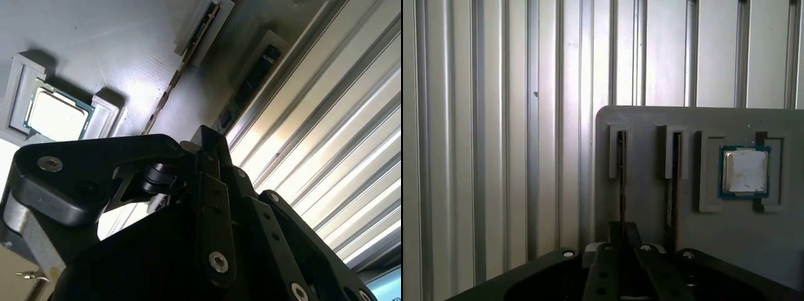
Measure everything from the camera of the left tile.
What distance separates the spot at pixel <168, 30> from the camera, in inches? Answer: 5.6 inches, roughly.
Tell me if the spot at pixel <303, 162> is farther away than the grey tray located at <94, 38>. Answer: yes
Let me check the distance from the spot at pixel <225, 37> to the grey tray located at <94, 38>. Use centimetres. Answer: 7.8 centimetres
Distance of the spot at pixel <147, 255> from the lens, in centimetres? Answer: Roughly 6.6 centimetres.
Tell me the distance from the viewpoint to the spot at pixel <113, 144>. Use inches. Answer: 3.6 inches.
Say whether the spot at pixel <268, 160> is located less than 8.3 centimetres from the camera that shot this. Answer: no
